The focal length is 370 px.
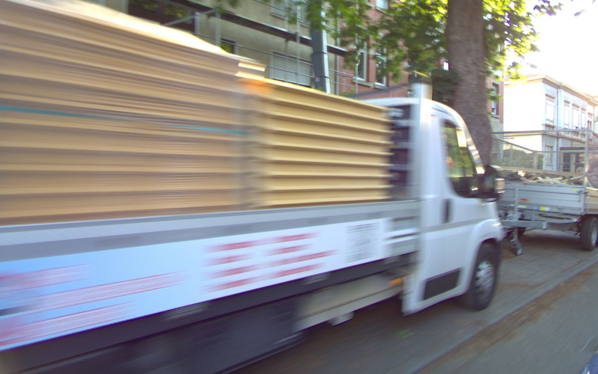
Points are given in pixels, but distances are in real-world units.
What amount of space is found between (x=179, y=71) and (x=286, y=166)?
70 cm

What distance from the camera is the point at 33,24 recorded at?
138cm

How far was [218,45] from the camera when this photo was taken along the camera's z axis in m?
1.83

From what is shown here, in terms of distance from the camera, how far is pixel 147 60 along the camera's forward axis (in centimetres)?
167

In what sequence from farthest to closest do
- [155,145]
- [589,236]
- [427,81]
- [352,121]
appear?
1. [589,236]
2. [427,81]
3. [352,121]
4. [155,145]

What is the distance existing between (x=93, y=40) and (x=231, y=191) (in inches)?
41.0

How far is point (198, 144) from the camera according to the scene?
1.73 meters

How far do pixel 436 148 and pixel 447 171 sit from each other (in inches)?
9.5

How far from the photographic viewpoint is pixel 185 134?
5.64ft

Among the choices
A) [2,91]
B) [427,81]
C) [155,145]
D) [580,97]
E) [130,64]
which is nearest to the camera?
[2,91]

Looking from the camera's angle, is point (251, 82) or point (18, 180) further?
point (251, 82)

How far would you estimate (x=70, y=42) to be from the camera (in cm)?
144

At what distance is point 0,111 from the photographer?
4.34 feet

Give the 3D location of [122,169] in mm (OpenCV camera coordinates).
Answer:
(-740, -74, 1574)

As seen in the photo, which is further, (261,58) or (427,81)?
(427,81)

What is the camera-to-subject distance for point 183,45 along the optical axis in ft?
5.44

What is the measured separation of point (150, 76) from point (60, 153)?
0.47 metres

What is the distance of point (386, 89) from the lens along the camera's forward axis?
10.8ft

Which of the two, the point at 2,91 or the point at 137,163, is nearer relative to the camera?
the point at 2,91

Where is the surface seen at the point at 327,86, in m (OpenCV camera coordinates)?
(0.19, -0.62, 2.29)

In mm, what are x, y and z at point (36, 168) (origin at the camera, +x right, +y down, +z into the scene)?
(-970, -69, 1398)

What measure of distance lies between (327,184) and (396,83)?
4.22ft

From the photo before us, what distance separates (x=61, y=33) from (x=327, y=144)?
1.44m
